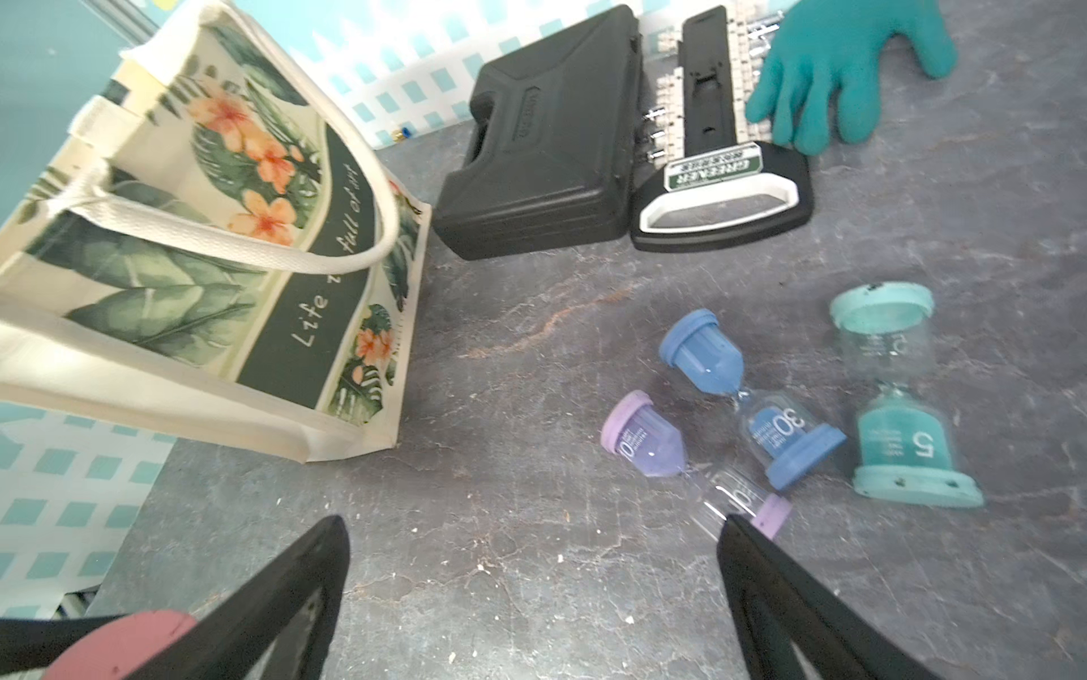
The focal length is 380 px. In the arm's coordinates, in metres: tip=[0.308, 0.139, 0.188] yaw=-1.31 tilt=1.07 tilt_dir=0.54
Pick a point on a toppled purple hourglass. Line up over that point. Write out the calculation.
Toppled purple hourglass: at (651, 448)
Spot straight below the gripper: (665, 563)
Offset right in the image ≈ 0.007 m (as if seen from straight overhead; perspective puts the point's pixel left of the landing spot)
Offset up in the image ≈ 0.055 m
Image right, in the arm's axes = (cos(yaw), sin(yaw)) = (cos(-1.31), sin(-1.31)) = (0.258, -0.966)
Image up, in the arm's axes = (-sin(yaw), cos(yaw)) = (0.966, 0.258)
Move = offset right * image right + offset up * image up = 0.007 * (0.258, -0.966) + 0.055 * (0.966, 0.258) = (0.055, 0.007) m
New position = tip + move = (0.308, 0.139) + (0.055, 0.007) = (0.363, 0.146) m
Distance to move = sqrt(0.055^2 + 0.007^2) = 0.055 m
Lined up before moving (within 0.02 m)? 0.055 >= 0.02, so no
